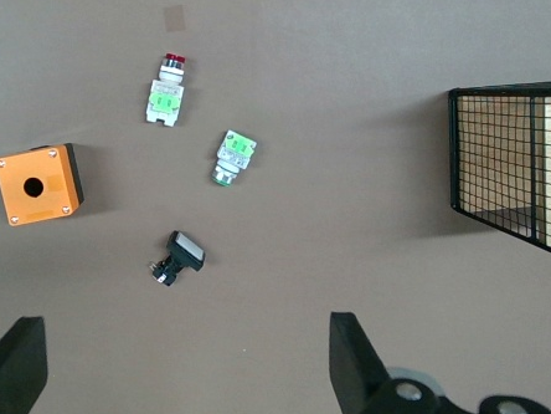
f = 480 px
the orange box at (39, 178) lateral offset from the fingertips (centimetres; count left as positive) = 19
forward reach from the gripper tips to the orange box (centimetres) = 36
